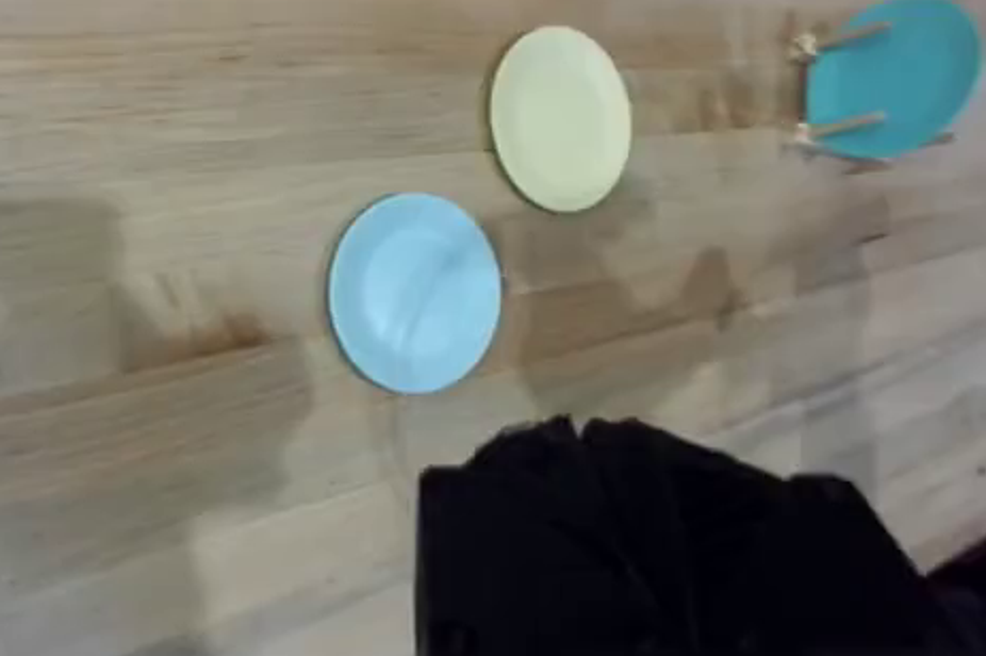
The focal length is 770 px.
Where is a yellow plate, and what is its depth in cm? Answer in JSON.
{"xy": [561, 101], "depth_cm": 49.7}
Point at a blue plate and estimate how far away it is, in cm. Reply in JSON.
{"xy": [906, 71], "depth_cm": 56.4}
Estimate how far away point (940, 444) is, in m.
0.775
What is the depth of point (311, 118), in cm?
41.9
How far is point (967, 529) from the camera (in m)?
0.816
